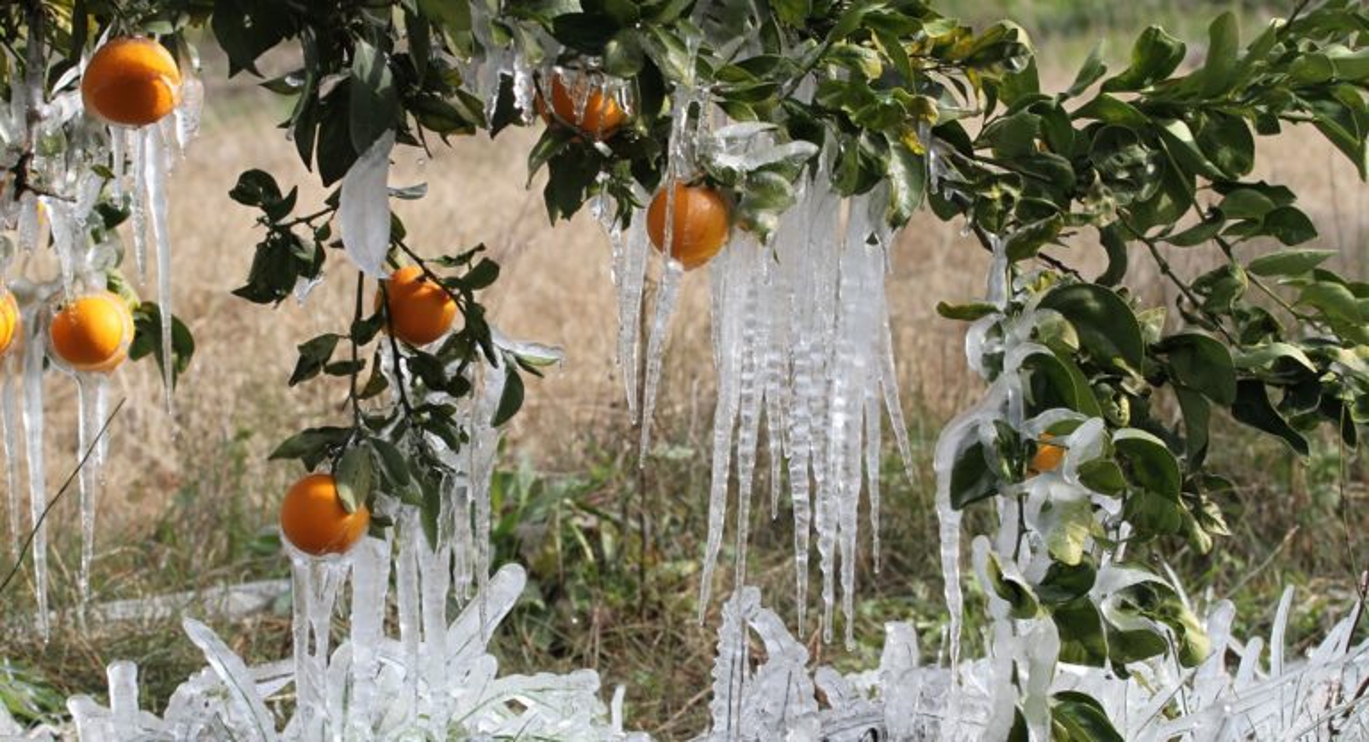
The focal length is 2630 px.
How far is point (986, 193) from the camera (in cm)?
196.7
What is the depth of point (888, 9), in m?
1.94
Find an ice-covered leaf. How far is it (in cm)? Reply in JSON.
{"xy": [368, 209], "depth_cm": 195.3}
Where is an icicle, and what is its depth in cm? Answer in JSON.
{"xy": [724, 407], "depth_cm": 210.8}
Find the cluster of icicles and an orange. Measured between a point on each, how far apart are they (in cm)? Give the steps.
Cluster of icicles: pixel (778, 354), depth ≈ 212.0 cm
Orange: pixel (131, 82), depth ≈ 195.5 cm
Difference across the image ≈ 52.6 cm
Depth difference = 212.0 - 195.5 = 16.5 cm
Distance = √(difference across the image² + depth difference²) = √(52.6² + 16.5²) = 55.1 cm
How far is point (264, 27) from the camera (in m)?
1.90
